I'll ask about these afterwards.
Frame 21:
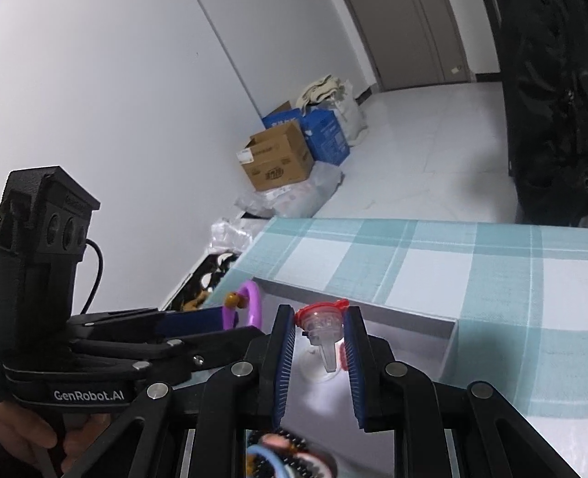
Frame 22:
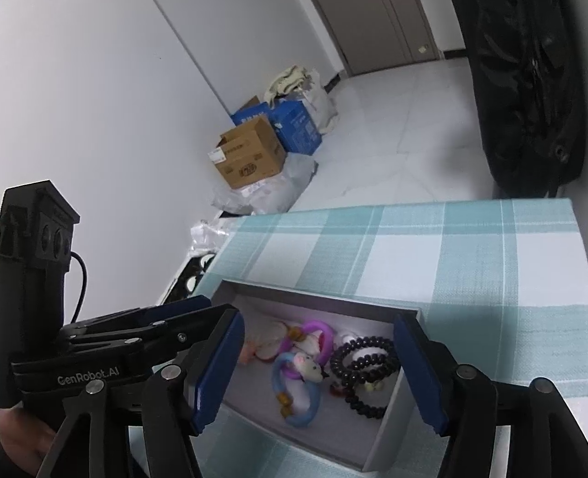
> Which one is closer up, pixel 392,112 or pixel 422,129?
Pixel 422,129.
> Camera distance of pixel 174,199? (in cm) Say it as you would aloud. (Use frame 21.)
One hundred six centimetres.
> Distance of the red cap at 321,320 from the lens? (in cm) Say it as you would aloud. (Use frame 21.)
Twelve centimetres.
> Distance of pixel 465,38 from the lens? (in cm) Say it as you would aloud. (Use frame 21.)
One hundred forty-four centimetres.
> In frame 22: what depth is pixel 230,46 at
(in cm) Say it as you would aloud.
One hundred twenty-six centimetres.
